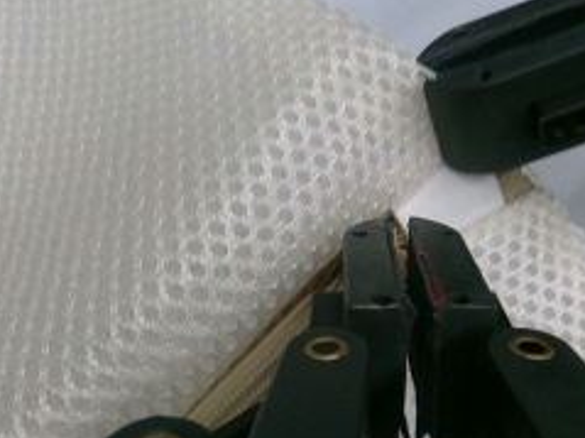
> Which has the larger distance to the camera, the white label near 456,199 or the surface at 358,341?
the white label near 456,199
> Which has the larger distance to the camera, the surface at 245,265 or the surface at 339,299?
the surface at 245,265
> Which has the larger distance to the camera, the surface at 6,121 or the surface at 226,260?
the surface at 6,121
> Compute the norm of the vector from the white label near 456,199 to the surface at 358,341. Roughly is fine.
6 cm
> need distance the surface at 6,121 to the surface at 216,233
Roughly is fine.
8 cm
